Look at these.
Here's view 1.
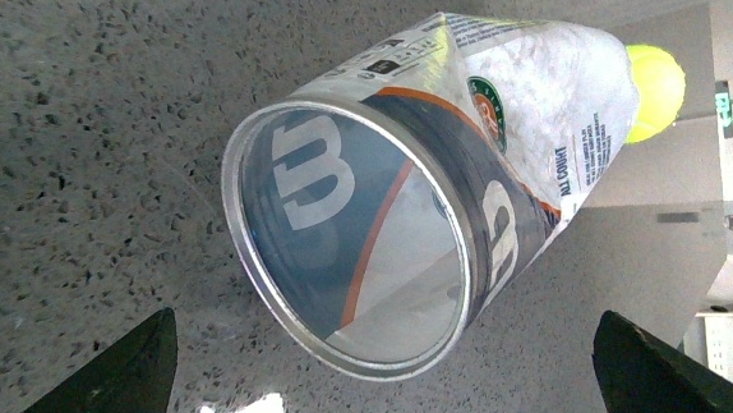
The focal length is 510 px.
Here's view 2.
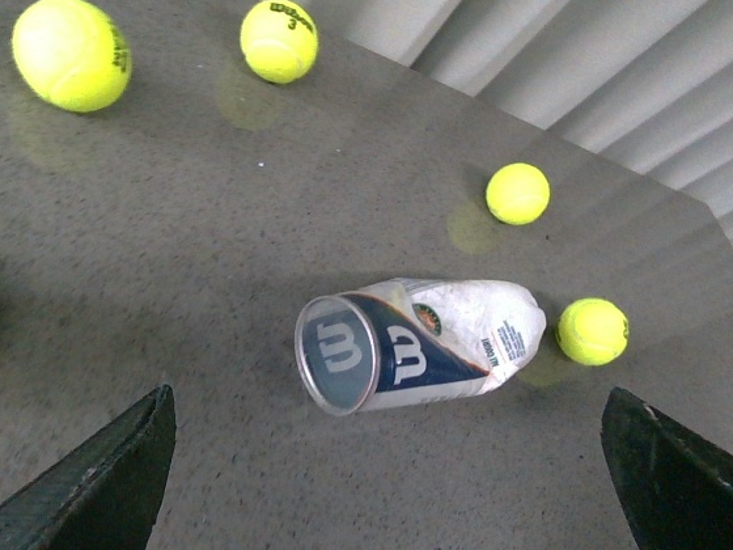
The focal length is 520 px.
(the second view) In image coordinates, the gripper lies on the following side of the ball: right.
